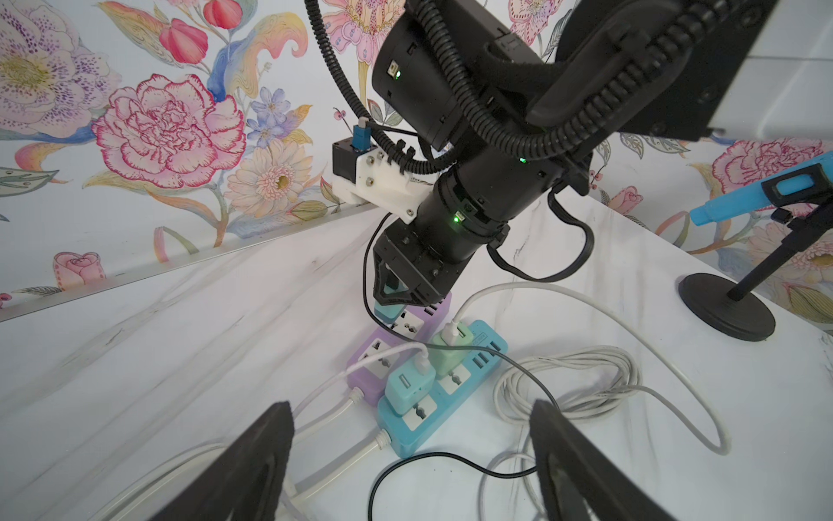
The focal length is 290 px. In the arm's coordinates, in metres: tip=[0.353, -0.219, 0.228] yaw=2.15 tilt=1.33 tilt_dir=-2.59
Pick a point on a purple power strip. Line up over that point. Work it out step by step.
Purple power strip: at (418, 322)
Where the gripper would land: below the picture
Gap right in the picture ~ 0.022 m
Gap up in the picture ~ 0.167 m
Picture right, in the arm's axes = (cos(yaw), sin(yaw)) = (cos(2.15), sin(2.15)) = (-0.547, 0.837)
Picture up, in the arm's axes = (-sin(yaw), cos(yaw)) = (-0.837, -0.547)
Move = gap right * picture right + gap up * picture up = 0.022 * (-0.547, 0.837) + 0.167 * (-0.837, -0.547) = (-0.152, -0.073) m
New position = tip + move = (0.353, -0.219) + (-0.152, -0.073) = (0.201, -0.292) m
Length of the move = sqrt((-0.152)**2 + (-0.073)**2) = 0.169 m
Lined up before the move (within 0.02 m)? 0.169 >= 0.02, so no
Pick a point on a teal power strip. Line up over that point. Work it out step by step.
Teal power strip: at (412, 427)
Where the gripper would land: below the picture
Gap right in the picture ~ 0.016 m
Gap up in the picture ~ 0.065 m
Picture right, in the arm's axes = (cos(yaw), sin(yaw)) = (cos(2.15), sin(2.15)) = (-0.547, 0.837)
Picture up, in the arm's axes = (-sin(yaw), cos(yaw)) = (-0.837, -0.547)
Move = gap right * picture right + gap up * picture up = 0.016 * (-0.547, 0.837) + 0.065 * (-0.837, -0.547) = (-0.063, -0.022) m
New position = tip + move = (0.353, -0.219) + (-0.063, -0.022) = (0.290, -0.241) m
Length of the move = sqrt((-0.063)**2 + (-0.022)**2) = 0.067 m
Lined up before the move (within 0.02 m)? 0.067 >= 0.02, so no
